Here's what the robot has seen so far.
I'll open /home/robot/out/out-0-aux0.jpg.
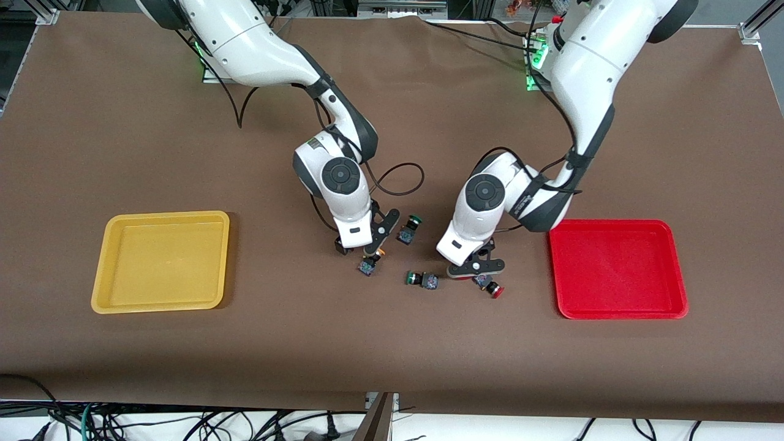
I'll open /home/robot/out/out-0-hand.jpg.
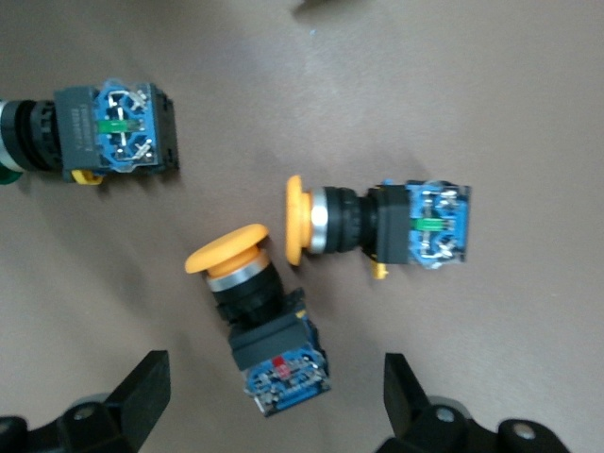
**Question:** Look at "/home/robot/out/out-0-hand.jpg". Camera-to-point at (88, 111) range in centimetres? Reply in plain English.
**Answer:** 14.2 cm from the camera.

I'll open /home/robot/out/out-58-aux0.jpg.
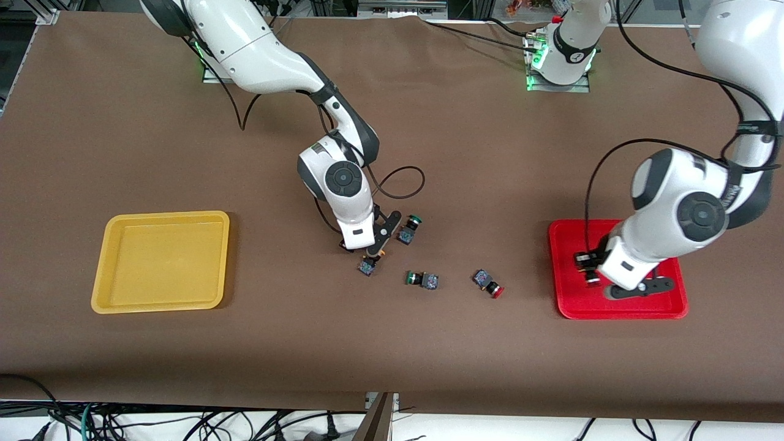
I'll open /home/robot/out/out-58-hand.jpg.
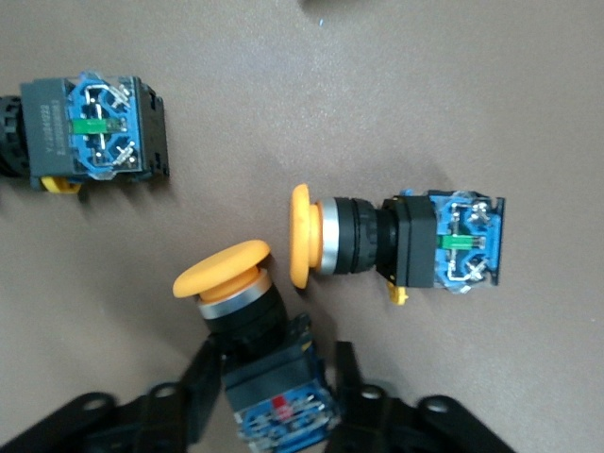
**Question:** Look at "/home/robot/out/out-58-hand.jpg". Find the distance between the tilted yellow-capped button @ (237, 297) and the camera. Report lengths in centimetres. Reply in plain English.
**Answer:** About 12.7 cm.

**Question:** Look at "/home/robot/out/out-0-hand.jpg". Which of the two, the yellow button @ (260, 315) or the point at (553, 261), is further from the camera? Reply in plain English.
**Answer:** It would be the point at (553, 261).

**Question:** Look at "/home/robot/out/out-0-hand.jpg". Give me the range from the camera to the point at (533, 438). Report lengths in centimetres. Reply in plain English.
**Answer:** Estimated at 9.2 cm.

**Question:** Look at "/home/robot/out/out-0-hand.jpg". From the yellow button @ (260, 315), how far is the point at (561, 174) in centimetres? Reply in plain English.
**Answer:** I'd say 16.0 cm.

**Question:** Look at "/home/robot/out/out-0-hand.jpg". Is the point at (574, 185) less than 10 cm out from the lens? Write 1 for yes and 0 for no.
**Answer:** 0

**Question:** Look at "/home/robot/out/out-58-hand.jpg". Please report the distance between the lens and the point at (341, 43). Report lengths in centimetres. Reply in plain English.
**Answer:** Somewhere near 15.0 cm.

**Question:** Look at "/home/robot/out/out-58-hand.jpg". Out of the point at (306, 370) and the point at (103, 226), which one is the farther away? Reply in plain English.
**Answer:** It's the point at (103, 226).

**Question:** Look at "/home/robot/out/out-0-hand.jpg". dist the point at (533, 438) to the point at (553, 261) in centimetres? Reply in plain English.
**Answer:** I'd say 11.8 cm.

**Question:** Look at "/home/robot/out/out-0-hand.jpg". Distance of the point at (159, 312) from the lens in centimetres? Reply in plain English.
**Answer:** That's 18.1 cm.

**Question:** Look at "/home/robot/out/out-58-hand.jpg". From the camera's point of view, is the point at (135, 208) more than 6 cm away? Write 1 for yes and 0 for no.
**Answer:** 1

